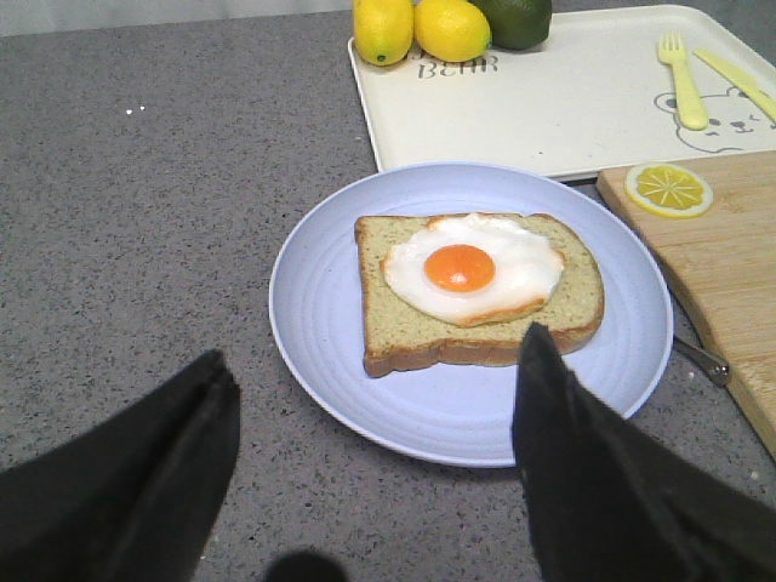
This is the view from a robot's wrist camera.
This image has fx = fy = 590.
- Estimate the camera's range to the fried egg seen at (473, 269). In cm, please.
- About 33.9 cm.
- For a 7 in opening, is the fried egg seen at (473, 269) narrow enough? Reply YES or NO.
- YES
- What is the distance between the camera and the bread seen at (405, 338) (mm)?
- 322 mm from the camera.
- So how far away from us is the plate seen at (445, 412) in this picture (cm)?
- Approximately 31.5 cm.
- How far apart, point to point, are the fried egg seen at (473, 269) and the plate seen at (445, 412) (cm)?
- About 8.1 cm apart.
